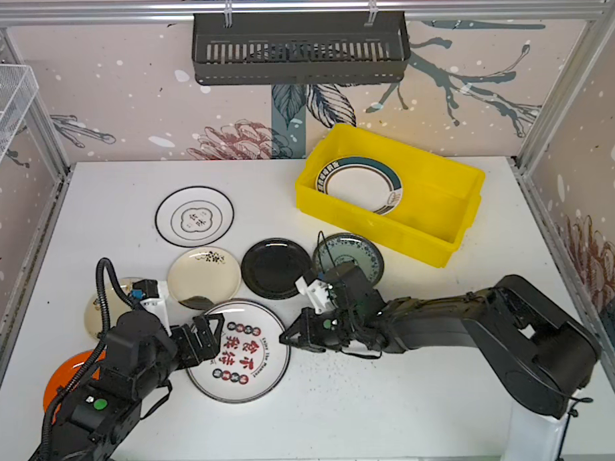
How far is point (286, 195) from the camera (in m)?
1.21
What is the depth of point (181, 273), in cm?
102.8
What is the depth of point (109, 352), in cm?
61.7
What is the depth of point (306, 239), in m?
1.09
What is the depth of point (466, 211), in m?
1.04
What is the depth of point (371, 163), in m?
1.21
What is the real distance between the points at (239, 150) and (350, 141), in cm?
28.5
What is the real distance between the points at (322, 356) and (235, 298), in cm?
20.9
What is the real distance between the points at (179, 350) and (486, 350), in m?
0.42
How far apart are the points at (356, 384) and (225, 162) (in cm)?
64.8
